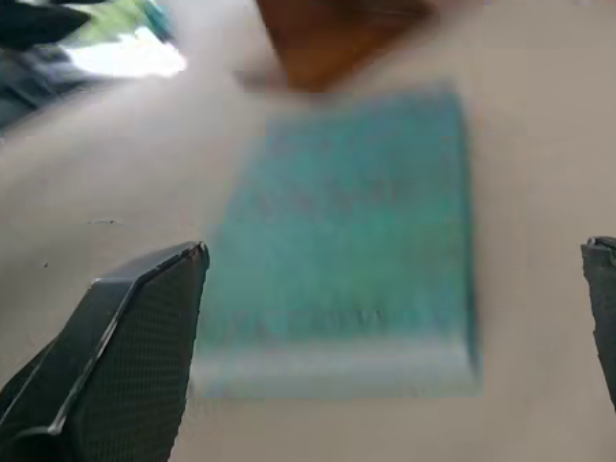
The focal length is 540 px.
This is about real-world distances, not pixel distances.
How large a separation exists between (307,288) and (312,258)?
0.024 metres

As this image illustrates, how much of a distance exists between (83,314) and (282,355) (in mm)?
201

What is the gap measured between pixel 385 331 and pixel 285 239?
10.7 centimetres

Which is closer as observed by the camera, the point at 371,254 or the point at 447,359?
the point at 447,359

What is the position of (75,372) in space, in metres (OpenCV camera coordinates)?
(-0.026, 0.016, 0.064)

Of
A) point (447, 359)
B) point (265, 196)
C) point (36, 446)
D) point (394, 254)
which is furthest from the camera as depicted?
point (265, 196)

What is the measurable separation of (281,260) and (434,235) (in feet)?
0.298

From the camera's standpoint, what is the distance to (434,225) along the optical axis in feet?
0.978

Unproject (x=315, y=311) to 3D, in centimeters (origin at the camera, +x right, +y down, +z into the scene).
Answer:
(0.4, 4.1, 28.1)

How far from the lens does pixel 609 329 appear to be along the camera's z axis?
0.088m

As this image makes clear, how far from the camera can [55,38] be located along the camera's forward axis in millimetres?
437

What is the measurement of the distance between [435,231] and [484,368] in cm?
8.0

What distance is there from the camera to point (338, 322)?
0.885 ft

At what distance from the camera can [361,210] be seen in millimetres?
335

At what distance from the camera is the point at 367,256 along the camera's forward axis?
0.299m

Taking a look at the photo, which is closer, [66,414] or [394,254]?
[66,414]

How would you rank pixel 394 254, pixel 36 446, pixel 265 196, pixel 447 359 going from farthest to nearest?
pixel 265 196, pixel 394 254, pixel 447 359, pixel 36 446

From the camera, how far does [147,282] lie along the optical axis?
78mm

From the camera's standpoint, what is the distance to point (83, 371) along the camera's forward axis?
6.4cm

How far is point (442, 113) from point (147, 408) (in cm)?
35.5

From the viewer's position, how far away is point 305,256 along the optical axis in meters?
0.318

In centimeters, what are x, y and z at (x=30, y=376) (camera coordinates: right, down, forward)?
(-3.2, 1.7, 6.5)

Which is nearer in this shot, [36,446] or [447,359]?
[36,446]
